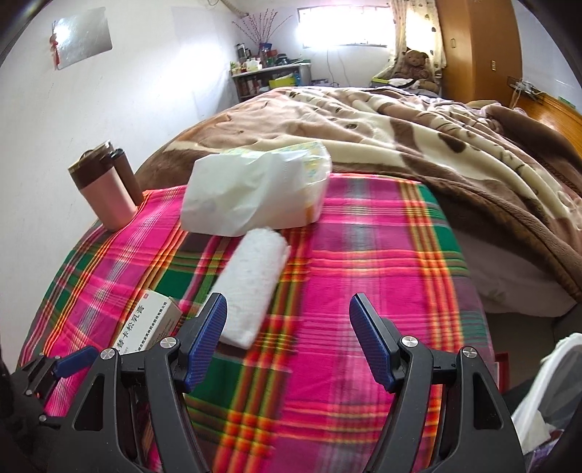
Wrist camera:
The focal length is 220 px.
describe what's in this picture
A black gripper hovers over a colourful plaid cloth with a few pale items on it, with a rumpled brown and beige blanket behind and a teddy bear near the window.
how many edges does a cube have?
12 edges
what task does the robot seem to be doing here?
It seems to be reaching with an open gripper for a small whitish item on a plaid cloth.
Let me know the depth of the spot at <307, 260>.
18.9 cm
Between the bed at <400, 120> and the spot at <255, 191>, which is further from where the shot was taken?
The bed
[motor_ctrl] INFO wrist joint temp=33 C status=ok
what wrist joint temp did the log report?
The log reported a wrist joint temp of 33 C.
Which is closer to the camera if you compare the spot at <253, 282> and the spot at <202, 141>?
The spot at <253, 282>
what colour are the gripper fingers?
black
